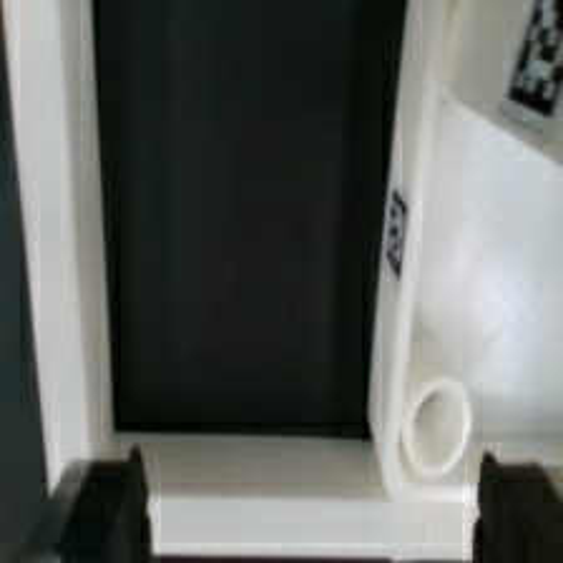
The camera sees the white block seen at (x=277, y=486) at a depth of 21 cm.
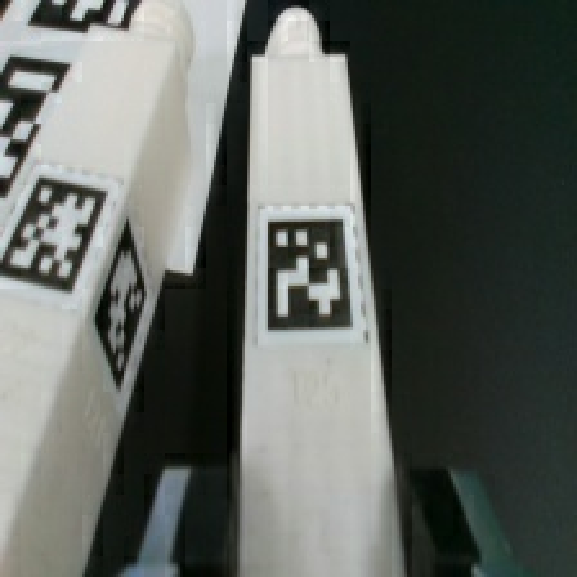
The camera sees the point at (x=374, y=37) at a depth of 19 cm.
